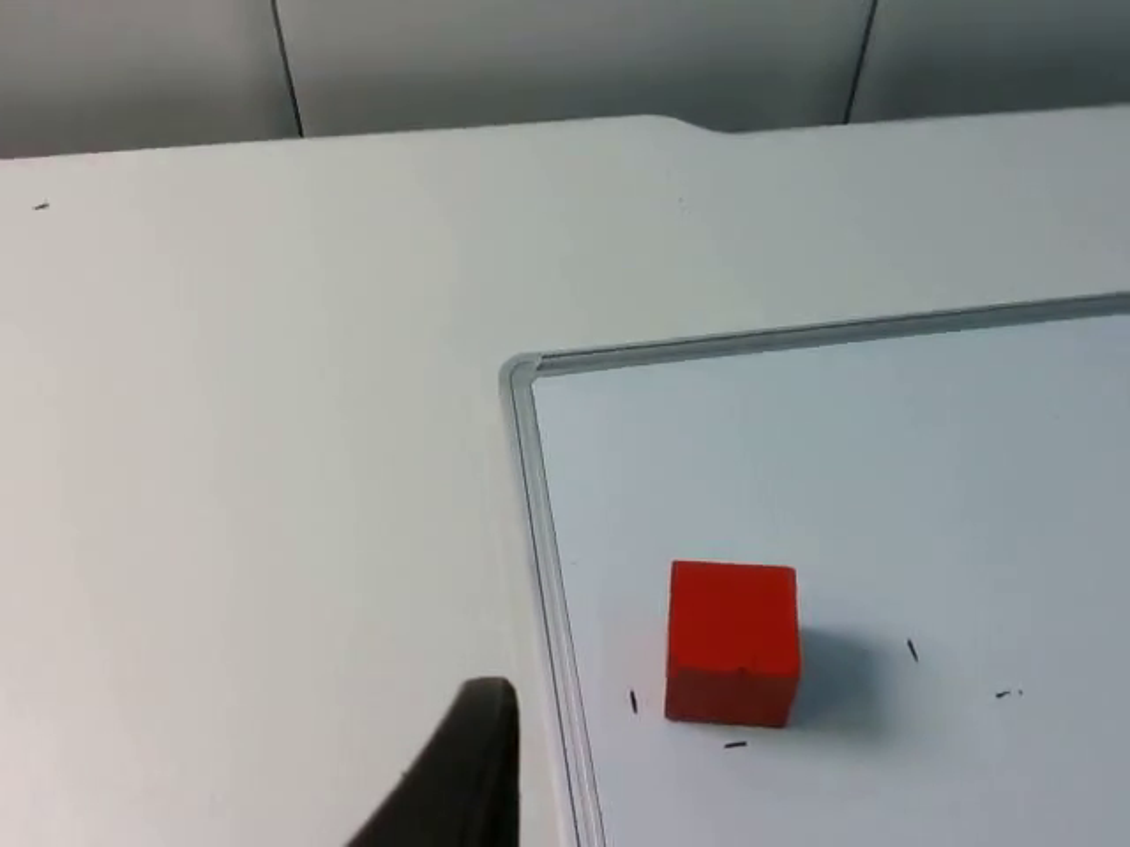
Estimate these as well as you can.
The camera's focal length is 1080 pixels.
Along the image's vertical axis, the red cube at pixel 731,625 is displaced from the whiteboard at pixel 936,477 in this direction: down.
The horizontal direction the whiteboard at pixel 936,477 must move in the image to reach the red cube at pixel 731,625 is left.
